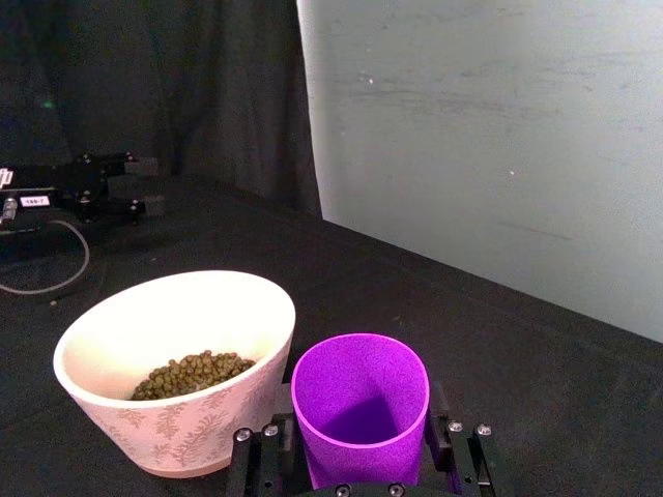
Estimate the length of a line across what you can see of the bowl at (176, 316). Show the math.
Physical span ≈ 12.9 cm
Edge pixels: (108, 435), (265, 279)
Span in the image = √((265 - 108)² + (435 - 279)²) = 221 px
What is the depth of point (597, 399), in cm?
27.6
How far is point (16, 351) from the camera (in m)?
0.341
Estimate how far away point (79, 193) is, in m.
0.379
